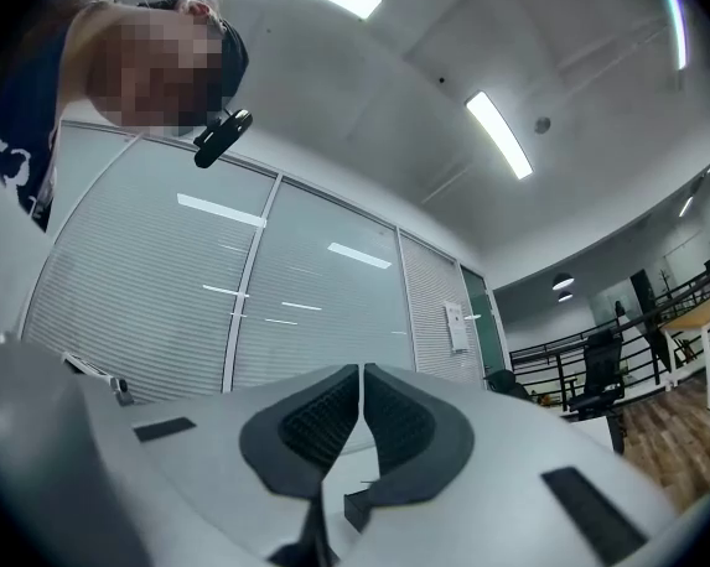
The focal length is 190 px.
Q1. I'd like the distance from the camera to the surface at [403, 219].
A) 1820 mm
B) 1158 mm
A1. A)

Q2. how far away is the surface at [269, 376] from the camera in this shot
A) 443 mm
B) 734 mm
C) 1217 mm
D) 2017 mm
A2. B)

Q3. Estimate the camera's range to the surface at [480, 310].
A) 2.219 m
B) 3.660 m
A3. A)

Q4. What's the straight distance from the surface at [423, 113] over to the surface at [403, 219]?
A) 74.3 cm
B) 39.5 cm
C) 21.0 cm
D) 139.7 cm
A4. D)

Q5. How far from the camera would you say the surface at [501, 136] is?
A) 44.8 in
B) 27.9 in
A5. A)

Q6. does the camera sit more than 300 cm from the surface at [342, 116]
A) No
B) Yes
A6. A)

